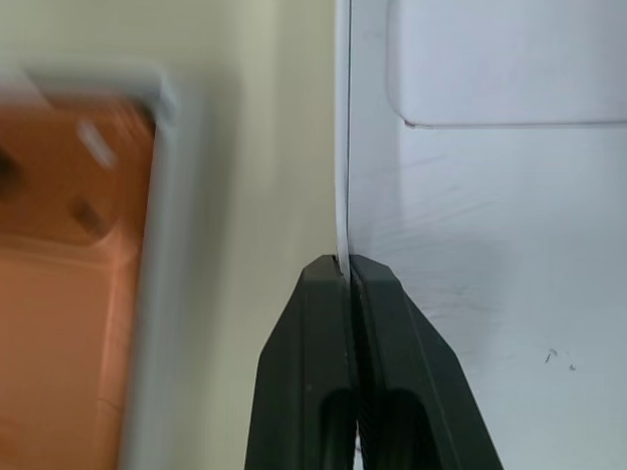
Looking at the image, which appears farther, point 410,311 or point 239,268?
point 239,268

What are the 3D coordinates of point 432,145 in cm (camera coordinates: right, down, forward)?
(3.1, -2.3, 10.2)

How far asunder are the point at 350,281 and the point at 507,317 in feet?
0.158

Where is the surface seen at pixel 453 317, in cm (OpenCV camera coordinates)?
(3.5, 2.1, 10.1)

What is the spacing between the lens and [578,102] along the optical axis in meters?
0.099

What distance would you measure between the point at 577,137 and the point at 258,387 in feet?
0.318

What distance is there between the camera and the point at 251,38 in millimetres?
117

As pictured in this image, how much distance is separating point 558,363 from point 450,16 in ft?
0.310

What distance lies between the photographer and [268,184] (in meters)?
0.116

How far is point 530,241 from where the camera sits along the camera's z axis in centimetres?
10.1

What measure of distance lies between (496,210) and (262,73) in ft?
0.247

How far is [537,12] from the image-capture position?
0.100 m

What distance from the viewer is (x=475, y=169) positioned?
0.101 meters

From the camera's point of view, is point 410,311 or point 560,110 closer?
point 410,311

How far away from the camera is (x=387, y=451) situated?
0.204ft

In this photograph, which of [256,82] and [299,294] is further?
[256,82]

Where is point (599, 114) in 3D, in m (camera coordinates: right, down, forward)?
(0.071, -0.030, 0.099)

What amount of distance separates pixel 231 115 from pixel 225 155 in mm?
12

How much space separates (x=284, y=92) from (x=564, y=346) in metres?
0.102

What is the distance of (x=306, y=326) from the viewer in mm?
68

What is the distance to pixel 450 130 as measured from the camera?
101 millimetres
